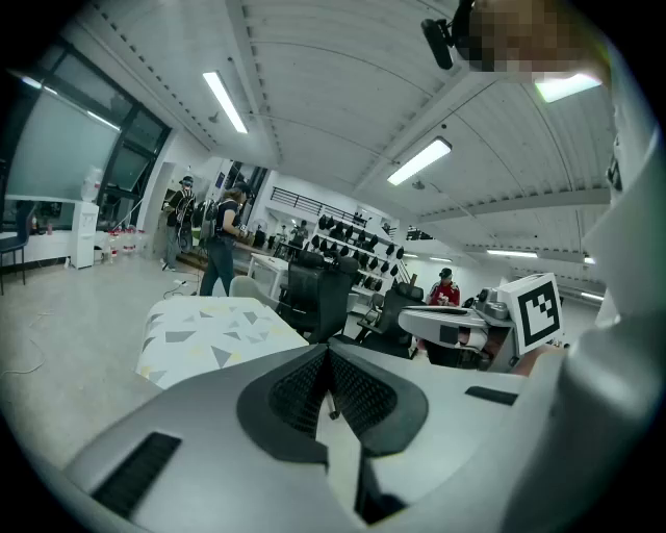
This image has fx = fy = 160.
**Question:** I'd like the distance from the camera to the cloth at 213,334.
**Answer:** 0.50 metres

**Question:** depth of the spot at pixel 273,157 relative to the spot at pixel 222,356, how much more
**Answer:** 2.39 metres

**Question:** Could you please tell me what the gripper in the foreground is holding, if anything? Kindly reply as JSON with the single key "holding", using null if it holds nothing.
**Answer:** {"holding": null}

**Question:** Where along the depth axis is the spot at pixel 381,248, counting from the camera?
**Answer:** 3.55 metres

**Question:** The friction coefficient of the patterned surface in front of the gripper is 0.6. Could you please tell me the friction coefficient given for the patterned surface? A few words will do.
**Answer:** It is 0.6.

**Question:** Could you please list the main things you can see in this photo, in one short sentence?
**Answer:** There are gripper jaws, a patterned cloth-like surface, black office chairs, a water dispenser, several people, a black-and-white square marker and ceiling lights.

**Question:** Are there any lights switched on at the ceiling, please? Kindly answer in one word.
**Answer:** Yes

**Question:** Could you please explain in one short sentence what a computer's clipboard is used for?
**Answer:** A clipboard temporarily stores copied or cut data so that it can be pasted elsewhere.

